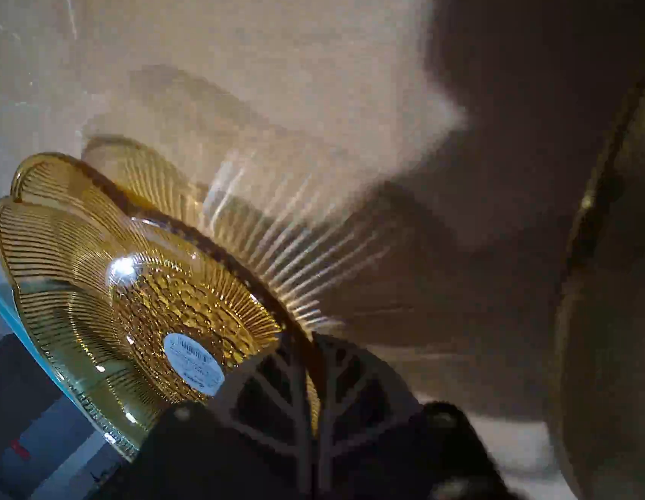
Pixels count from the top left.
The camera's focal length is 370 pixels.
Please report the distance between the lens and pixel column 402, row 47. 2.5 inches
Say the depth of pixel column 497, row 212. 2.8 inches
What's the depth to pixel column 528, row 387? 3.6 inches
